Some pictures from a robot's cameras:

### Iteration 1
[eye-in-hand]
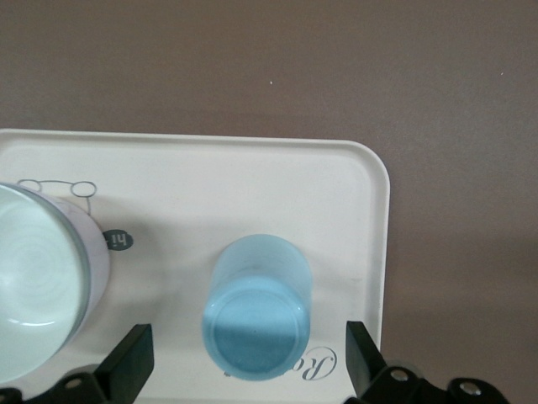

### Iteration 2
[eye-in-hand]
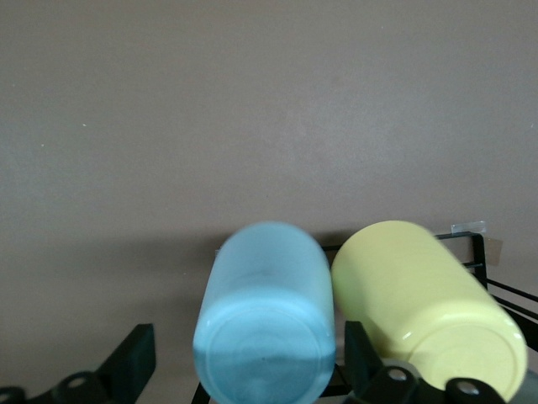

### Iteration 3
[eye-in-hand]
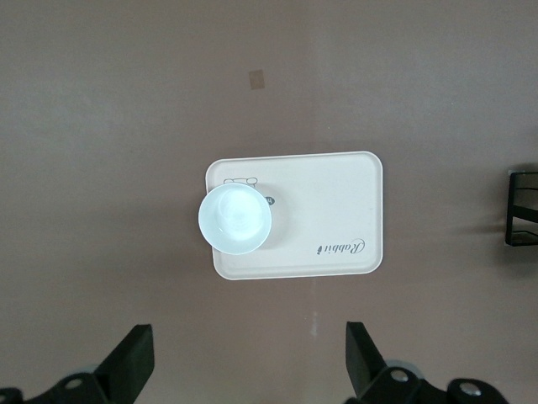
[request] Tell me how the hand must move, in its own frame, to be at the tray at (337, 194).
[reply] Right 125 millimetres, up 47 millimetres, forward 416 millimetres
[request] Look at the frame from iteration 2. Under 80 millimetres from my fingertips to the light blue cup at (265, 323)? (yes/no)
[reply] Yes
